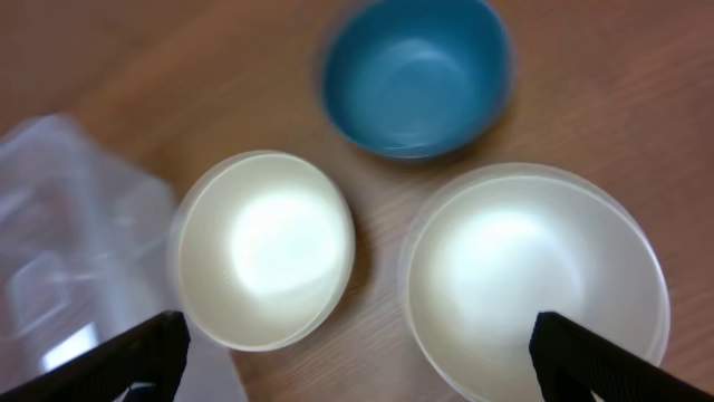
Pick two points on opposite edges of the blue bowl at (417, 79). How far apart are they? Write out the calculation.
True size ≈ 16.6 cm
Opposite edges: (322, 79), (511, 79)
Size in pixels = 511 − 322 = 189 px
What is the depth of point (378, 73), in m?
0.38
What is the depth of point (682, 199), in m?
0.29
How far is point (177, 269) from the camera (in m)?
0.32
